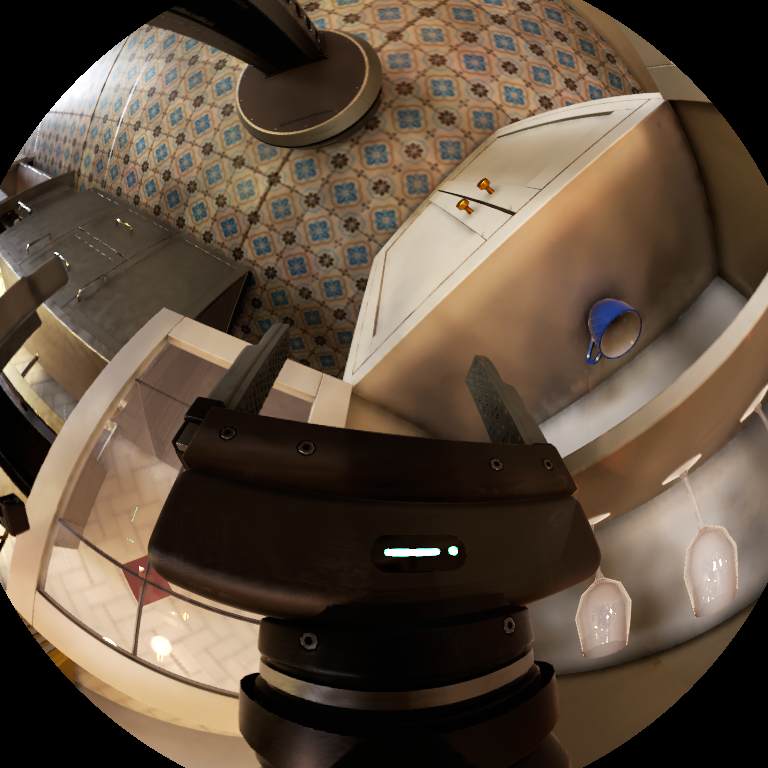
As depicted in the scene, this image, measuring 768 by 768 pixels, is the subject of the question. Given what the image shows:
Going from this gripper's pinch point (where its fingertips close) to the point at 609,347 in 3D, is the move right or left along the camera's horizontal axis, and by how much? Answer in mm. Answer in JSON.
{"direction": "right", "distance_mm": 363}

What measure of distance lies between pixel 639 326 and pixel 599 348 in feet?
0.285

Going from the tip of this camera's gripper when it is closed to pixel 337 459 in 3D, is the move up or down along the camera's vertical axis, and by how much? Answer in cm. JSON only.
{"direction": "down", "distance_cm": 3.6}

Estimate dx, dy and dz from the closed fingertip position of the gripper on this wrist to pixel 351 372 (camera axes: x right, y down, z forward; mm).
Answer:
(-63, -4, 351)

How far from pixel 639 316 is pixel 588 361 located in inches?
4.55

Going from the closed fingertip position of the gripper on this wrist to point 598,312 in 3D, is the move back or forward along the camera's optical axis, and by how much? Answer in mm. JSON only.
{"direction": "forward", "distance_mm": 126}

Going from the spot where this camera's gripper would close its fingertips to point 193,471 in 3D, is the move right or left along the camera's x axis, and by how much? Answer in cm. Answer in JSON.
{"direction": "left", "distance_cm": 4.2}

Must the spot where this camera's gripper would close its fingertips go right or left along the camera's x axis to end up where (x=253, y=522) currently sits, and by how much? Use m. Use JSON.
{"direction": "left", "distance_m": 0.024}

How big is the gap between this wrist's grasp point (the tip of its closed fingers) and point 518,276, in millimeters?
261

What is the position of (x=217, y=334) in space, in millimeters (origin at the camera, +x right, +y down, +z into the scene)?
(-275, -82, 365)

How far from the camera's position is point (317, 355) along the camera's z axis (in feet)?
5.128

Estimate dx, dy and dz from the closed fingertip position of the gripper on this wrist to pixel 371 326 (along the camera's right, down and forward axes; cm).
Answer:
(-2.6, -10.4, 39.4)

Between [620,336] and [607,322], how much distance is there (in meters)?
0.088

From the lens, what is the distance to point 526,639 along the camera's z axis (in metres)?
0.025

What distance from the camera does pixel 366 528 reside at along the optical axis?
0.147ft

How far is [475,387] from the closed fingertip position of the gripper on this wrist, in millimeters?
58

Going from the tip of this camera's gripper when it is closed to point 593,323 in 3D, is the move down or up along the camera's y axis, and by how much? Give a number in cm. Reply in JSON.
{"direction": "up", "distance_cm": 7.0}

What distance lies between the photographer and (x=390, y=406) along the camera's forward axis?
487 mm

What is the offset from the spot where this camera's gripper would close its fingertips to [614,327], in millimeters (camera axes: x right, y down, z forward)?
(381, -75, 153)

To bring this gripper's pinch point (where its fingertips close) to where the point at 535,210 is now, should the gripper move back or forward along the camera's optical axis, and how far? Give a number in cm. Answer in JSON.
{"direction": "forward", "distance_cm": 7.9}
